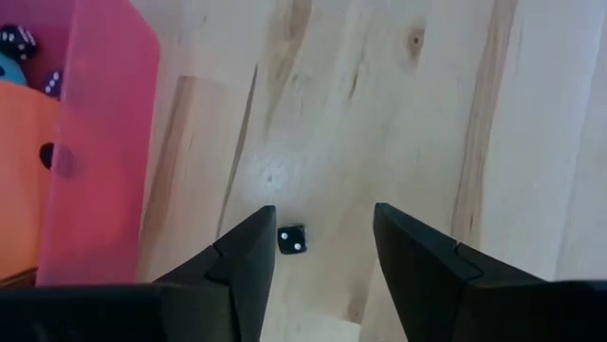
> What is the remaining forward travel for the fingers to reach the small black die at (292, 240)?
Roughly 37 mm.
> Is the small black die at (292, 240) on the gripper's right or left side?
Left.
